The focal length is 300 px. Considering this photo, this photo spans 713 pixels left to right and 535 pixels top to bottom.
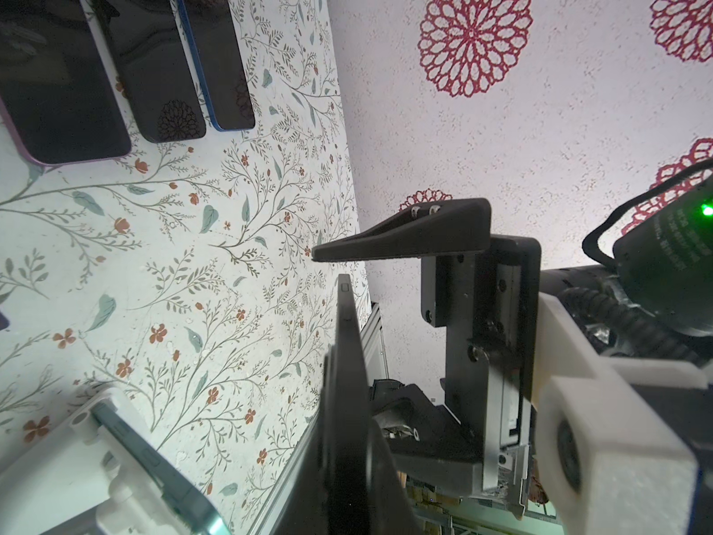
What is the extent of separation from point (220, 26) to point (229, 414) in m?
0.42

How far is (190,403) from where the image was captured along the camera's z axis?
30.0cm

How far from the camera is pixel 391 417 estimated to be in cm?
18.6

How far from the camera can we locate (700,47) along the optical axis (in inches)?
20.03

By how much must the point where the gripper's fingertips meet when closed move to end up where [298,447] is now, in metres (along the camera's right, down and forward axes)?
(-0.090, 0.220, 0.385)

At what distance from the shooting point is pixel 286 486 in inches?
17.69

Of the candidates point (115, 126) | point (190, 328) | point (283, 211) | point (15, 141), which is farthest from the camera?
point (283, 211)

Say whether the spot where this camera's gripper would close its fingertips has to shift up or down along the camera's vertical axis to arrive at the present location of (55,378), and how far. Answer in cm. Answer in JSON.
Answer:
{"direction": "down", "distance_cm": 2.2}

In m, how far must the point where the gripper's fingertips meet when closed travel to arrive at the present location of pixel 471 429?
0.09

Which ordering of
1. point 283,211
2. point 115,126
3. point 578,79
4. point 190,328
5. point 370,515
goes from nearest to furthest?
point 370,515 → point 115,126 → point 190,328 → point 283,211 → point 578,79

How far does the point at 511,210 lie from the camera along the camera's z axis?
689mm

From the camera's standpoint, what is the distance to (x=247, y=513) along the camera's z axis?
372mm

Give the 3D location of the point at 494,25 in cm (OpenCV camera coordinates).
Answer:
(26.8, -44.0, 58.4)

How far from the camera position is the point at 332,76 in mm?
626

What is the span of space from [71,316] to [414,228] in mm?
250

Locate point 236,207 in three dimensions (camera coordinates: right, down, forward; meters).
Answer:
(-0.149, -0.069, 0.366)

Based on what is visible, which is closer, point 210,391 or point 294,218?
point 210,391

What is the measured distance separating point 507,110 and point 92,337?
742mm

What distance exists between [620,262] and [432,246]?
0.11m

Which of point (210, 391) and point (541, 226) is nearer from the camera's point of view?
point (210, 391)

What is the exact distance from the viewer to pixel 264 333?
0.41 m

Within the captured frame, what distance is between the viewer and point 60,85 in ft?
0.66

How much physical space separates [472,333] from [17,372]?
11.01 inches

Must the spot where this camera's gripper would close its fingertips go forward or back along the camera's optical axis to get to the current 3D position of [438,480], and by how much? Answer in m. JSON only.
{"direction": "forward", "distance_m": 0.056}

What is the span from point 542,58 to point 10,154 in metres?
0.76

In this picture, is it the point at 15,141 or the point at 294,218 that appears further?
the point at 294,218

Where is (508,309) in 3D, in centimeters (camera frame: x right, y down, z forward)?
(7.3, 1.9, 14.7)
